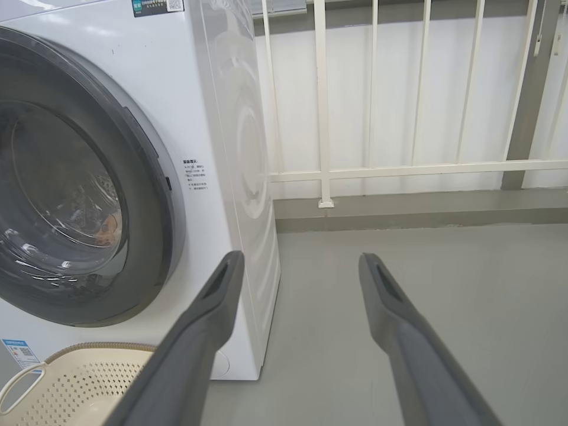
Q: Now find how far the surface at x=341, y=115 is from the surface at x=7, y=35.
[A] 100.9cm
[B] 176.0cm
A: [A]
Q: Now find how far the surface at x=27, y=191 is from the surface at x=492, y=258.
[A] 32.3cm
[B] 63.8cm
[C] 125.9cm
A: [C]
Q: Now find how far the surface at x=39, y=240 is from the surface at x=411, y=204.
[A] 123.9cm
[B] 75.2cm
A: [A]
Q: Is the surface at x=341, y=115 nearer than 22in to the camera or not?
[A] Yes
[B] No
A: [B]
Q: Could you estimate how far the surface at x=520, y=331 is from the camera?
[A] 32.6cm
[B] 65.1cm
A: [B]
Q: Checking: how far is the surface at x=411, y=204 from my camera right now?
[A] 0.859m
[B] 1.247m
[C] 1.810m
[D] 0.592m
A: [B]
